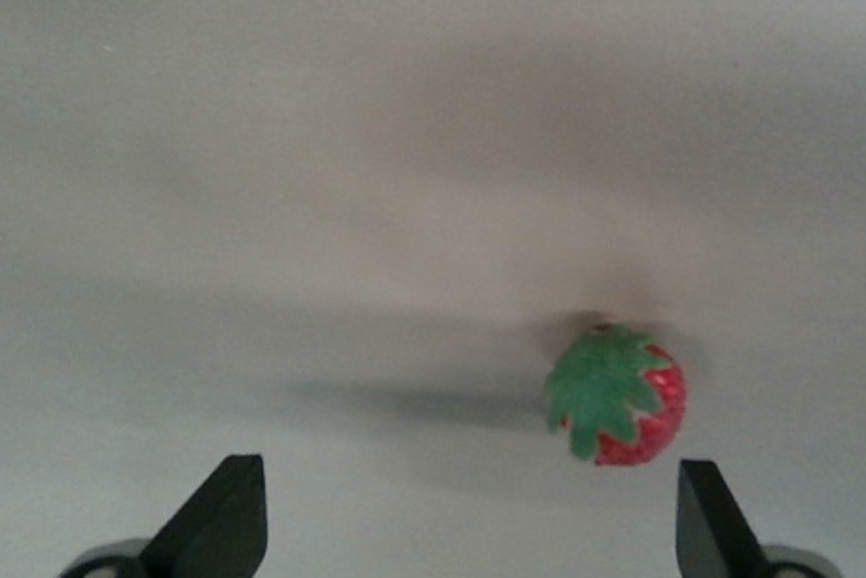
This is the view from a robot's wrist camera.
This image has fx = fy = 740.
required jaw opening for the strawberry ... 1.2 inches
